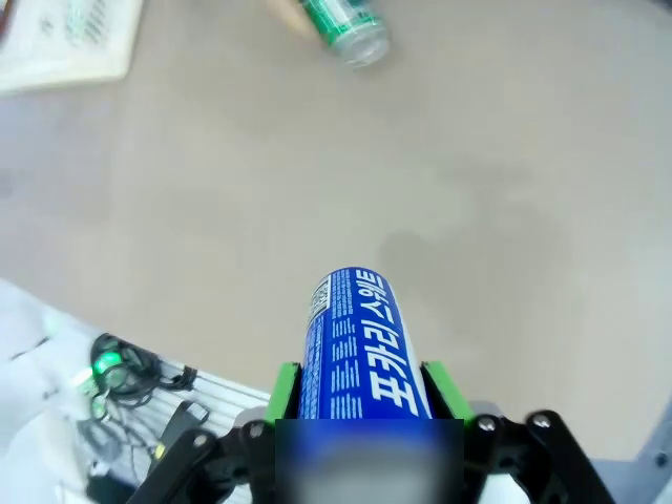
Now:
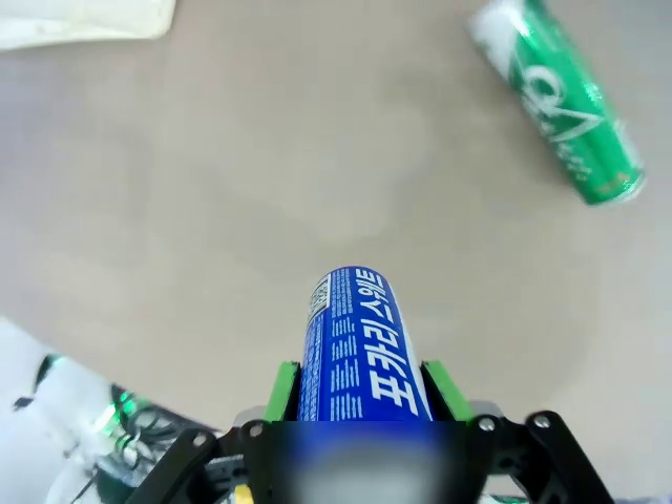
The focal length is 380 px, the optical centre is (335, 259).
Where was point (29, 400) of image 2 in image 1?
[22, 353]
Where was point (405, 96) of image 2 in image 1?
[249, 85]
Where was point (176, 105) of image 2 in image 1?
[131, 111]
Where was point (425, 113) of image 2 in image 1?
[260, 93]
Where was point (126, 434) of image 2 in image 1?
[98, 391]
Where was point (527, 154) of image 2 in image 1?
[326, 105]
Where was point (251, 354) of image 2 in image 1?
[171, 274]
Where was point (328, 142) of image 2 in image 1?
[208, 120]
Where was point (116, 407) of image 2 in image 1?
[92, 371]
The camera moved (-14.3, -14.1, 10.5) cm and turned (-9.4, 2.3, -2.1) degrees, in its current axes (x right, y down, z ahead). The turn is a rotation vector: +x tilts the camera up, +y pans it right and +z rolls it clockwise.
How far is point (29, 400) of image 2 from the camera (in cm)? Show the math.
Match in image 1: (22, 353)
Lens distortion: too large to triangulate
Depth ≈ 40.0 cm
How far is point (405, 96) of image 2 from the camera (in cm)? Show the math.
Match in image 1: (249, 85)
Lens distortion: too large to triangulate
Depth ≈ 22.4 cm
